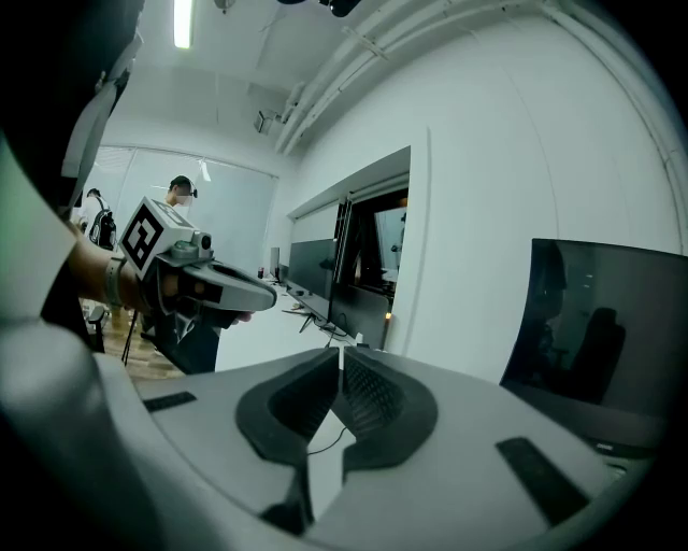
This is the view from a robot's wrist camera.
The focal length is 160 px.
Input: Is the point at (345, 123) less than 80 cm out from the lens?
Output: no
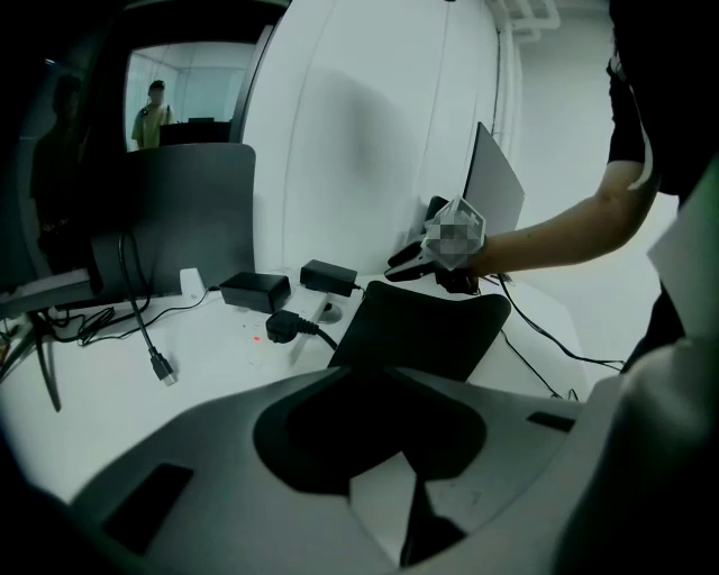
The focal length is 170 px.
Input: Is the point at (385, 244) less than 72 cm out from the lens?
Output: yes
